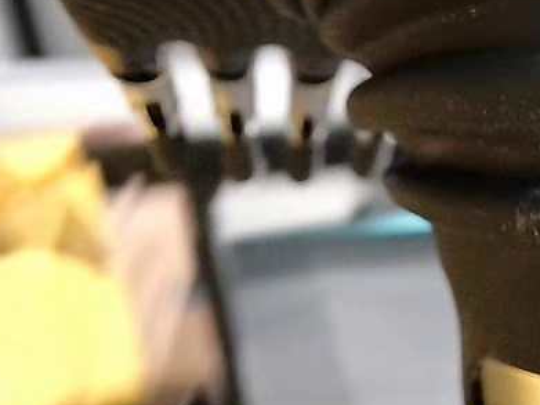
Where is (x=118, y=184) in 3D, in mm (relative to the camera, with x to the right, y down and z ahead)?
(-56, -6, 153)

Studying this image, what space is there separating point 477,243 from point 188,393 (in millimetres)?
80

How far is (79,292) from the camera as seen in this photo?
11.5 cm

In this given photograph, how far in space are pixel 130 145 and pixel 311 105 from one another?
7.0 cm

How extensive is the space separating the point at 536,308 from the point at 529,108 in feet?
0.098

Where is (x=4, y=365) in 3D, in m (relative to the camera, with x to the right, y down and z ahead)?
(-0.058, 0.036, 0.086)

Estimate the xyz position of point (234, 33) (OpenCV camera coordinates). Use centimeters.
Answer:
(-0.8, -3.7, 9.8)

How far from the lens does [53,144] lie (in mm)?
136

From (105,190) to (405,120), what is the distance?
0.116m

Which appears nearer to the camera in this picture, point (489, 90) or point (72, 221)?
point (489, 90)

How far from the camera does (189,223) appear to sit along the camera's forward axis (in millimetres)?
169

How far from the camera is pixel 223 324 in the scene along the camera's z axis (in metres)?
0.167

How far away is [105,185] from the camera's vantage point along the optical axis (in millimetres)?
150

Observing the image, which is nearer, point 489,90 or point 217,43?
point 489,90

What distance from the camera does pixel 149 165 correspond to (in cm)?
16.6

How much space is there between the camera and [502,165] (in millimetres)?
59

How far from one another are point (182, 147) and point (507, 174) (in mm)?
126

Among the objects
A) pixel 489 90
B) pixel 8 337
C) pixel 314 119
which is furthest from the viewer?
pixel 314 119

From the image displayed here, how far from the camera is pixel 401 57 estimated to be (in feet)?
0.213

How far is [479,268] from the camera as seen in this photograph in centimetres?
6.6

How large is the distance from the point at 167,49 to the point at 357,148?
7.8cm

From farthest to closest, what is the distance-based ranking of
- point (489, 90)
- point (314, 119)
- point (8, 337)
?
point (314, 119) > point (8, 337) > point (489, 90)
